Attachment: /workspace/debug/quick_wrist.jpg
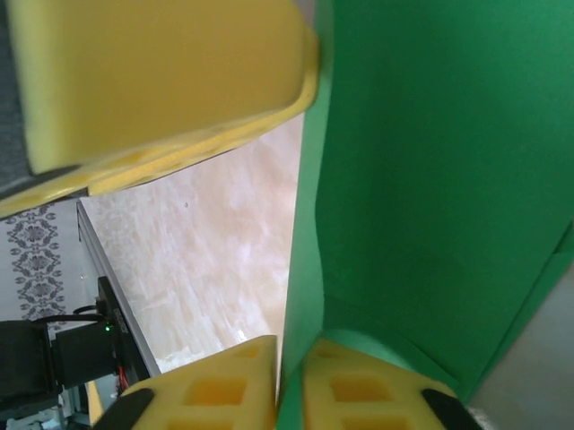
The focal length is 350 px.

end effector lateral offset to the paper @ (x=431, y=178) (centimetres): right: 3.5
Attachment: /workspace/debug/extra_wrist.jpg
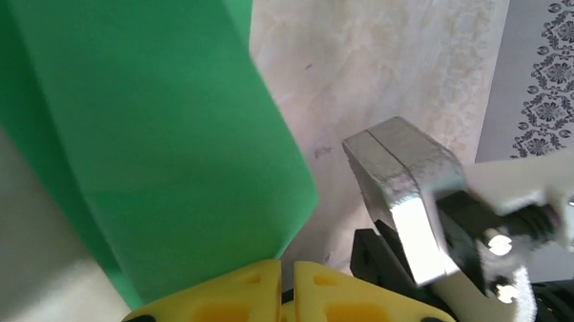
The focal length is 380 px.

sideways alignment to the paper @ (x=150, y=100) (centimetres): left: 3.3
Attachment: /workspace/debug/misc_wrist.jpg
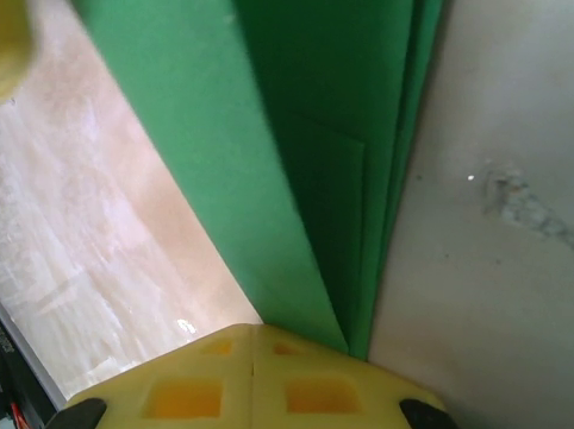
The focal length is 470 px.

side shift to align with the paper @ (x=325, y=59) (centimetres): right: 0.8
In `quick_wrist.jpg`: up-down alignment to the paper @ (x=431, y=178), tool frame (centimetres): up: 4.4
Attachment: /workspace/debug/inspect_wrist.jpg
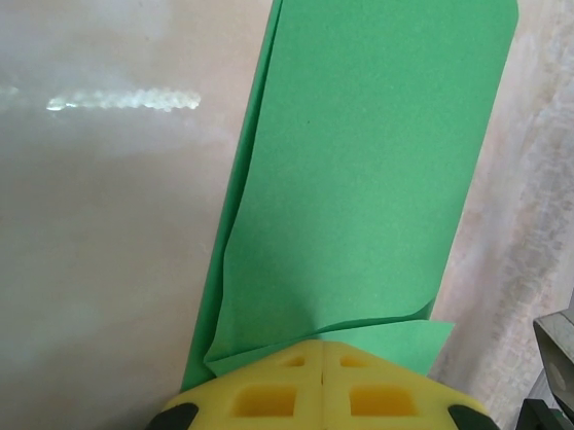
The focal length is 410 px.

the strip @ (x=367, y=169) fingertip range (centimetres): 4.5
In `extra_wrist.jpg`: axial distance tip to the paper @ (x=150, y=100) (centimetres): 1.5
